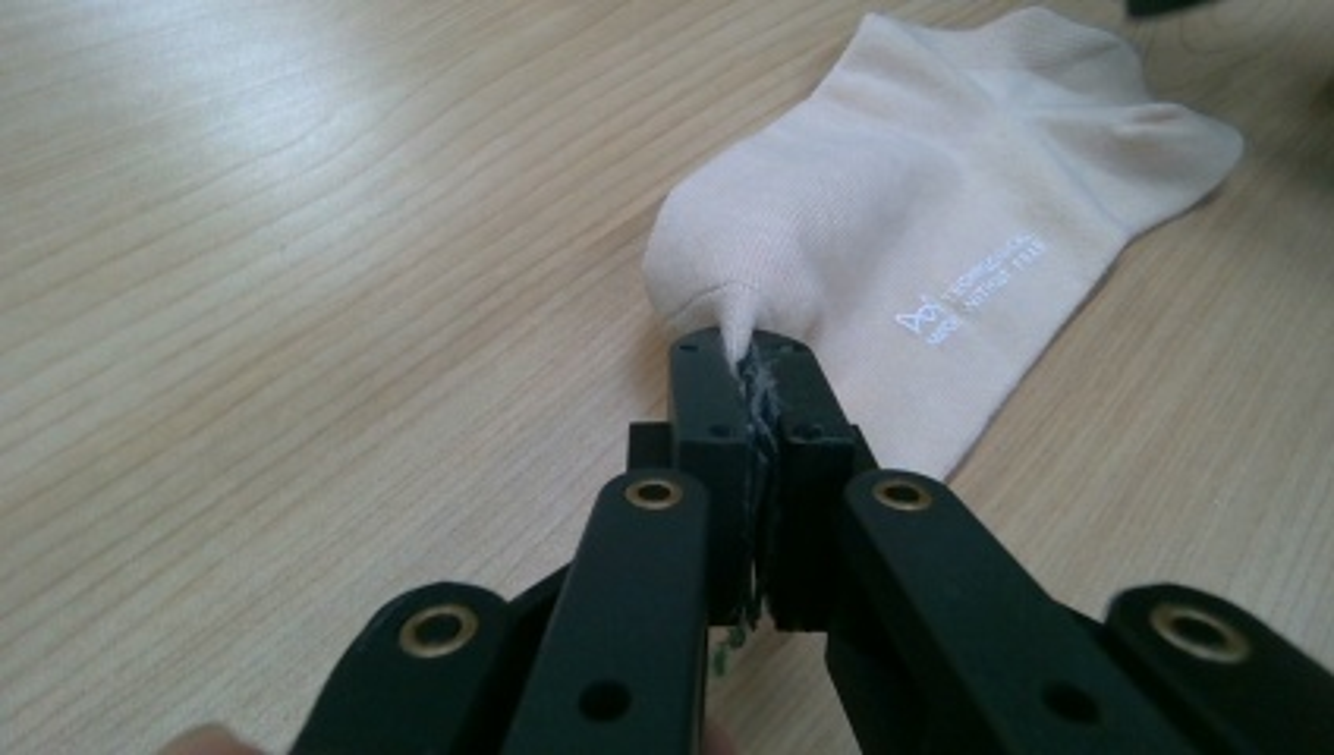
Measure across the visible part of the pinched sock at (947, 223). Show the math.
True size ~ 8.1 cm
Endpoints: (811, 98), (1058, 326)
Apparent size = sqrt((1058 - 811)**2 + (326 - 98)**2) = 336 px
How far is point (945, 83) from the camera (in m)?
0.174
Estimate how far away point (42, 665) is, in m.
0.098
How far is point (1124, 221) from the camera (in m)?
0.164
